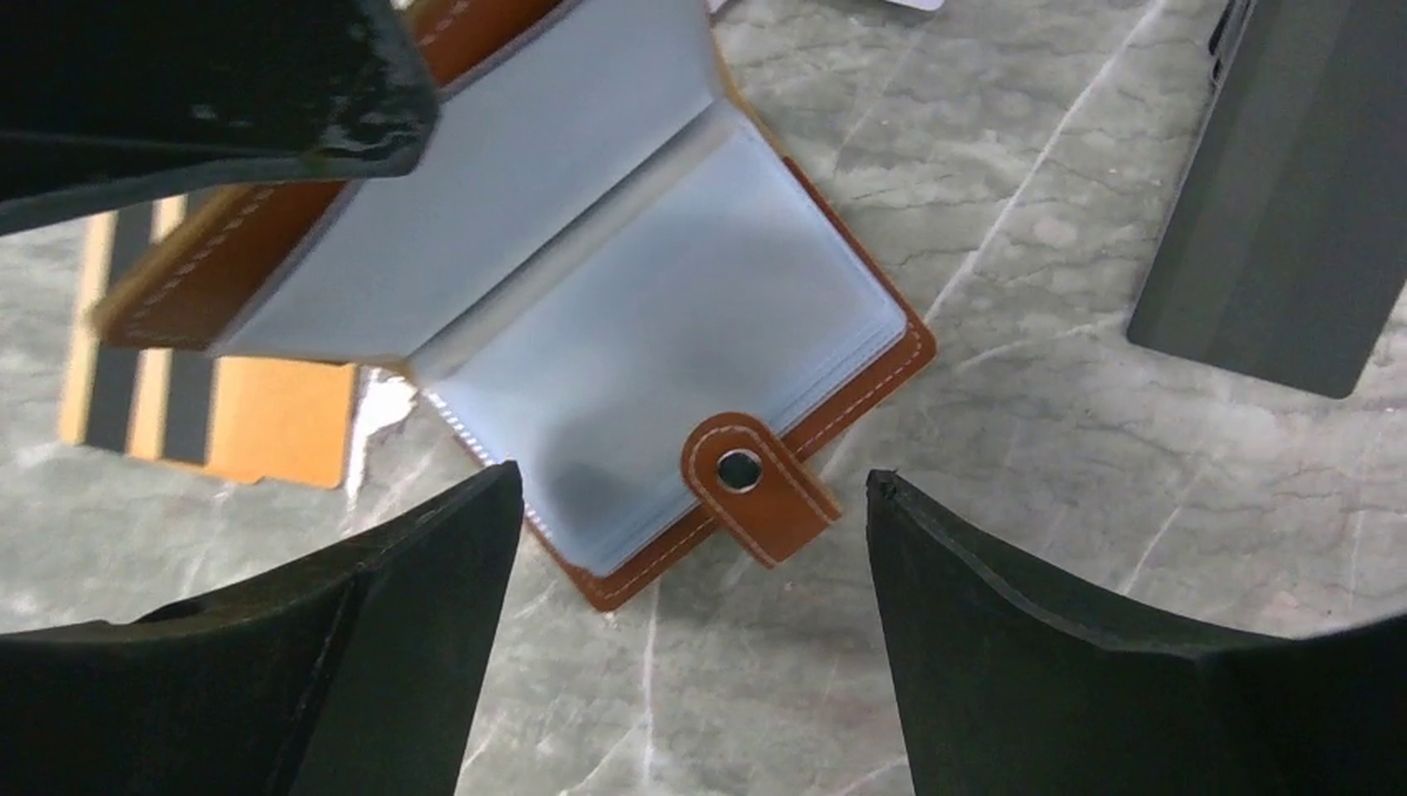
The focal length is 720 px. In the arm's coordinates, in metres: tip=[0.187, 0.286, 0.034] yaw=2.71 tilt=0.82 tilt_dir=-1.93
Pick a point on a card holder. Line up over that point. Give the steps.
Card holder: at (608, 277)
Spot straight below the gripper: (690, 482)
Offset right in the picture ~ -0.022 m
Offset up in the picture ~ 0.045 m
Picture right, in the arm's axes = (cos(yaw), sin(yaw)) = (cos(2.71), sin(2.71)) = (-0.908, 0.418)
Picture up, in the arm's axes = (-sin(yaw), cos(yaw)) = (-0.418, -0.908)
Move = offset right * picture right + offset up * picture up = -0.022 * (-0.908, 0.418) + 0.045 * (-0.418, -0.908) = (0.001, -0.050) m
Target = tip + move = (0.187, 0.286) + (0.001, -0.050) = (0.188, 0.236) m
Length of the move = sqrt(0.001**2 + (-0.050)**2) = 0.050 m
Lined up before moving (within 0.02 m)? 0.050 >= 0.02, so no
